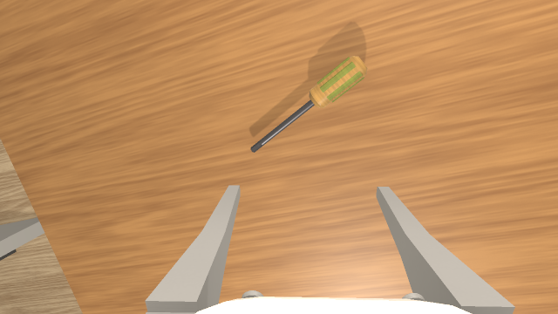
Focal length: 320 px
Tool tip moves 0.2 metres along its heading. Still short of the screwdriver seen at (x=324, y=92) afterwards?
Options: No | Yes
No
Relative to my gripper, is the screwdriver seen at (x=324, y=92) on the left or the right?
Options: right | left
right
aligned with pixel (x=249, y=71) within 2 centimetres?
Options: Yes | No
No
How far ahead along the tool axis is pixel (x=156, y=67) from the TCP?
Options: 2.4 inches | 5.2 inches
5.2 inches
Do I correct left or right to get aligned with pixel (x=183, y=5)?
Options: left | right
left
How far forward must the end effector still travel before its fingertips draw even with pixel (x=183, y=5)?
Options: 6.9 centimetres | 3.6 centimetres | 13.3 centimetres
13.3 centimetres
